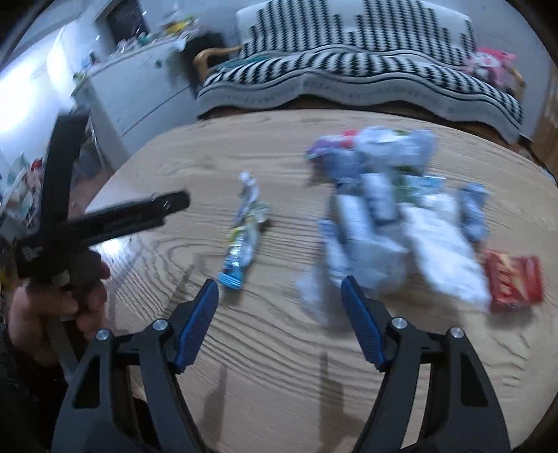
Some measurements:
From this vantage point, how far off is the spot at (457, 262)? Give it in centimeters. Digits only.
12

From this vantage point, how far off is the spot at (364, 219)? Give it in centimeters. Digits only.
13

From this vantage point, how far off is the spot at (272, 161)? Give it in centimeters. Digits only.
31

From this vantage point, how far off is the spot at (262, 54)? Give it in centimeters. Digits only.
100

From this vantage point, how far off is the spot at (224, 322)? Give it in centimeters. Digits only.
18

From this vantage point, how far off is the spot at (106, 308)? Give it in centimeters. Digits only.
21

